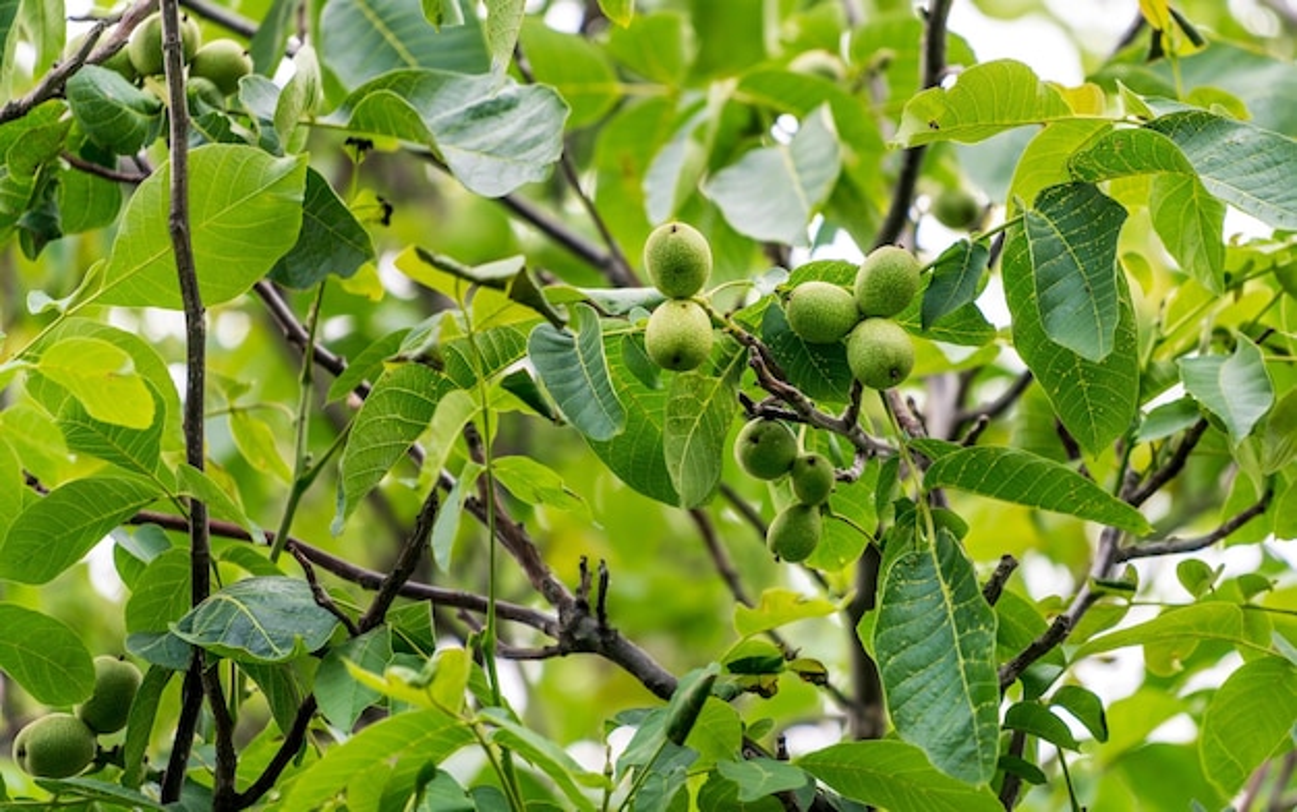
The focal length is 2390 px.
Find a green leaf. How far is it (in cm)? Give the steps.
Location: (939, 657)
Edge pixels: (920, 543), (962, 779)
Size in pixels = √((962 - 920)² + (779 - 543)²) = 240 px
Real size ≈ 13.0 cm
Depth = focal length × real size / size in pixels = 2390 × 13.0 / 240 = 129.5 cm
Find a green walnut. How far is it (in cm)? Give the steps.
Location: (54, 746)
Edge pixels: (15, 752), (94, 740)
Size in pixels = √((94 - 15)² + (752 - 740)²) = 80 px
Real size ≈ 4.9 cm
Depth = focal length × real size / size in pixels = 2390 × 4.9 / 80 = 146.4 cm
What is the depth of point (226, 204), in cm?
138.0
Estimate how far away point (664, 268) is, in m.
1.306
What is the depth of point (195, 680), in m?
1.396
